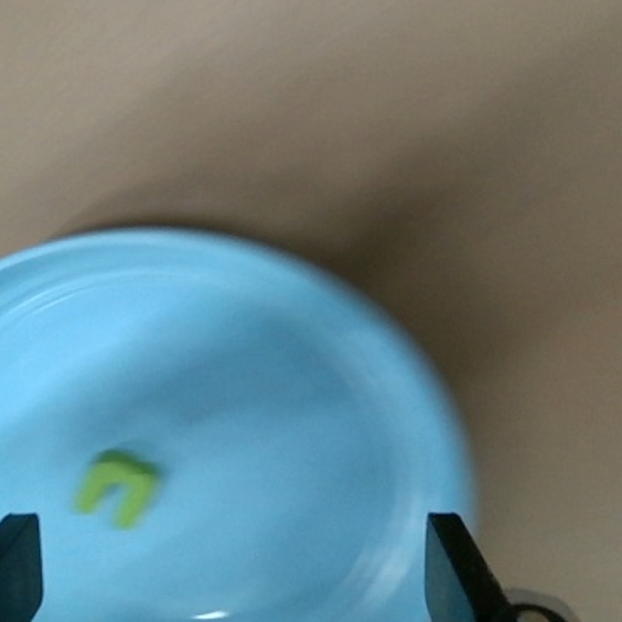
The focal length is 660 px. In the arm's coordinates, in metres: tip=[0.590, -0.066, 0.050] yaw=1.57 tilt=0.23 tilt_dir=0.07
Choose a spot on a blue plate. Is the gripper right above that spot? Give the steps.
Blue plate: at (231, 445)
Spot straight below the gripper: (241, 421)
Offset right in the picture ≈ -0.004 m
Offset up in the picture ≈ -0.010 m
Picture right, in the arm's axes = (cos(yaw), sin(yaw)) = (cos(1.57), sin(1.57)) = (0.001, 1.000)
Picture up, in the arm's axes = (-sin(yaw), cos(yaw)) = (-1.000, 0.001)
Move = offset right × picture right + offset up × picture up = -0.004 × (0.001, 1.000) + (-0.010) × (-1.000, 0.001) = (0.010, -0.004) m
New position = tip + move = (0.590, -0.066) + (0.010, -0.004) = (0.600, -0.070) m
Length of the move = √(0.010² + (-0.004)²) = 0.011 m
Lined up (within 0.02 m)? 0.011 < 0.02, so yes
